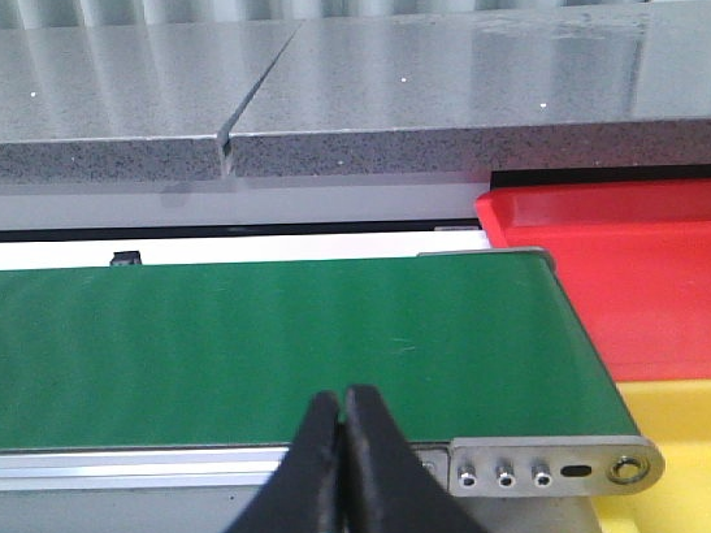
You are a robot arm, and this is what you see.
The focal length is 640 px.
Of the spot at [35, 273] and the spot at [675, 484], the more distant from the viewpoint is the spot at [35, 273].
Seen from the camera, the spot at [151, 503] lies at a depth of 26.5 cm.
From the camera's viewpoint, the closer of the spot at [494, 430] and the spot at [237, 120] is the spot at [494, 430].
The spot at [57, 121] has a depth from the camera of 56.5 cm.
Measured from the camera, the spot at [631, 138] is 50.9 cm away.
